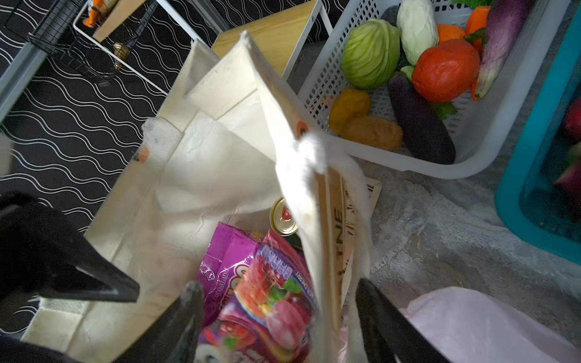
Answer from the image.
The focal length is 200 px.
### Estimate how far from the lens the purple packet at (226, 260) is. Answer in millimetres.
Roughly 259mm from the viewpoint.

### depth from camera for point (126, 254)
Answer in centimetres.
I'd say 20.2cm.

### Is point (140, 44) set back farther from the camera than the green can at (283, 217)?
yes

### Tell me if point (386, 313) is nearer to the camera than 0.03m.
no

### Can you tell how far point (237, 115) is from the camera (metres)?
It's roughly 0.171m from the lens.

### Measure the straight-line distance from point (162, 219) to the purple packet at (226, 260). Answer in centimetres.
Around 9.0cm, point to point.

